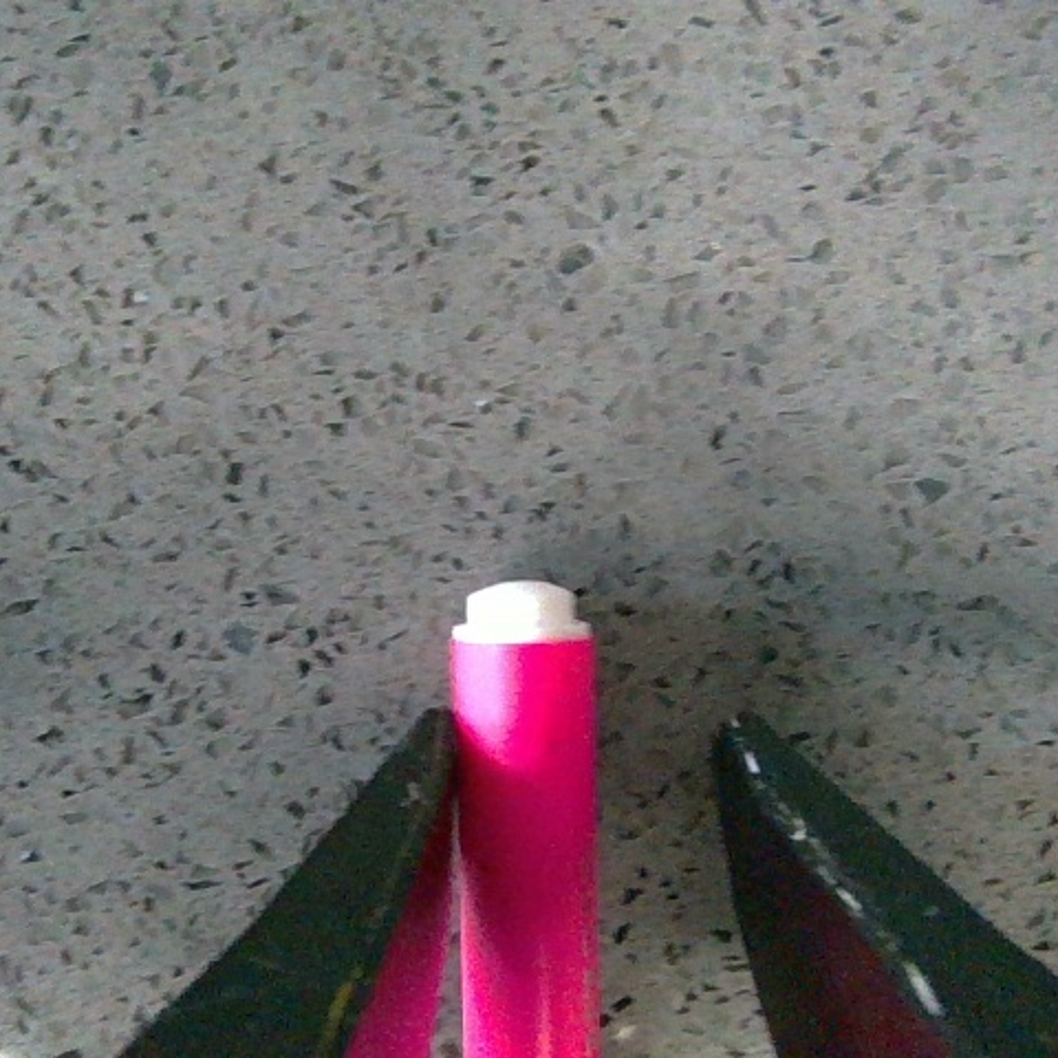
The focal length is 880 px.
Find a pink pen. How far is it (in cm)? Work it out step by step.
Position in the image: (523, 651)
Edge pixels: (459, 821), (596, 819)
Size in the image = √((596 - 459)² + (821 - 819)²) = 137 px
Real size ≈ 1.4 cm
Depth = focal length · real size / size in the image = 880 · 1.4 / 137 = 9.0 cm
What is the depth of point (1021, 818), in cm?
10.1
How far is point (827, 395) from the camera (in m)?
0.104
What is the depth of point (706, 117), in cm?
10.7
